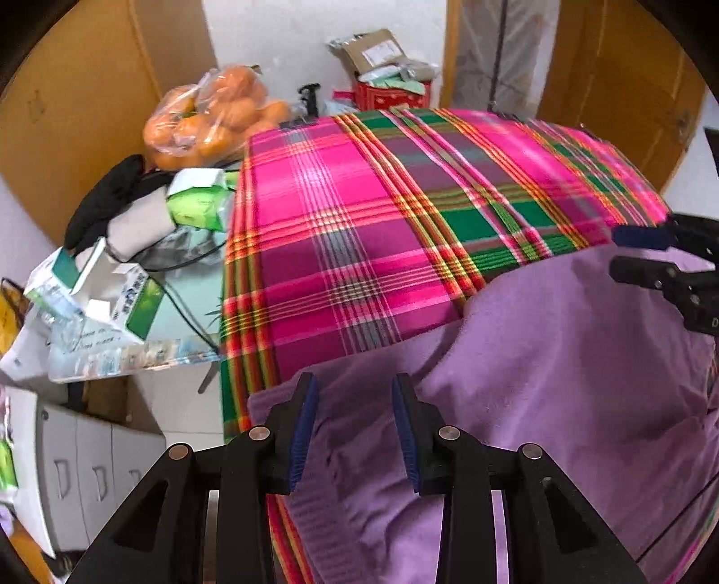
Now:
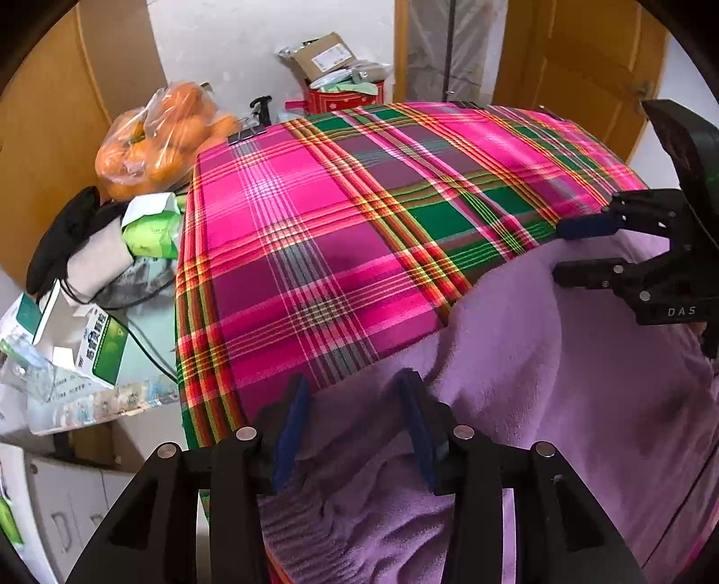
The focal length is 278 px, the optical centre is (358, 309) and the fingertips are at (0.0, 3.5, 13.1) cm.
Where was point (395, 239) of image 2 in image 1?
[426, 236]
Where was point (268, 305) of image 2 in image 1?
[310, 279]
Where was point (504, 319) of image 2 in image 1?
[510, 316]
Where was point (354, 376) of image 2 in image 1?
[375, 351]
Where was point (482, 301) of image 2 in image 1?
[492, 300]
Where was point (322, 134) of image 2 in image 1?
[369, 132]
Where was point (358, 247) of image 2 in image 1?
[393, 239]
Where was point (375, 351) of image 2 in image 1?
[397, 330]
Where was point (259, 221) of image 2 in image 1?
[307, 206]
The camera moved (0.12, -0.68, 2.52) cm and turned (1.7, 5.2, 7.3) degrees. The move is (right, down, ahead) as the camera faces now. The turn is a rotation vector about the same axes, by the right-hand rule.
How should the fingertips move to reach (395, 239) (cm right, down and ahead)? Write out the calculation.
Match in image 1: (426, 236)
Lens distortion: small
Without the rotation = (426, 236) rotated by (-1.7, -5.2, -7.3) degrees = (390, 240)
Shift in x = 390 - 395 = -5 px, too small to triangulate
Estimated depth ≈ 17.5 cm
Right of the camera = (x - centre x) * depth / focal length = (395 - 358) * 17.5 / 278 = 2.3 cm
Down from the camera = (y - centre y) * depth / focal length = (239 - 309) * 17.5 / 278 = -4.4 cm
Offset = (right, down, depth) - fingertips = (2.3, -4.4, 17.5) - (0.0, 3.5, 13.1) = (2.3, -7.9, 4.4) cm
Between the fingers? no
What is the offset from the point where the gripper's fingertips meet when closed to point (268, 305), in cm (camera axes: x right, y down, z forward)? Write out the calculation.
Match in image 1: (310, 279)
Lens distortion: too large to triangulate
Estimated depth ≈ 15.2 cm
Right of the camera ≈ -5.1 cm
Down from the camera ≈ -0.2 cm
Offset = (right, down, depth) - fingertips = (-5.1, -0.2, 15.2) - (0.0, 3.5, 13.1) = (-5.1, -3.7, 2.1) cm
Between the fingers? no
